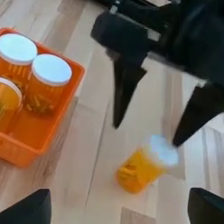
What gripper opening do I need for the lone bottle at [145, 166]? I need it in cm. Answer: 3.9 cm.
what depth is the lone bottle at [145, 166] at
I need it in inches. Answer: 12.7 in.
